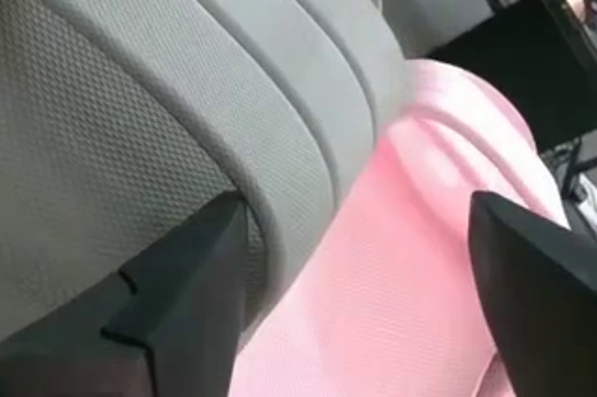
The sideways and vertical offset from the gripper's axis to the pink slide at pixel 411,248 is 0.02 meters right and 0.06 meters down.
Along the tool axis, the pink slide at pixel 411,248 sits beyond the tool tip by 0.08 meters.
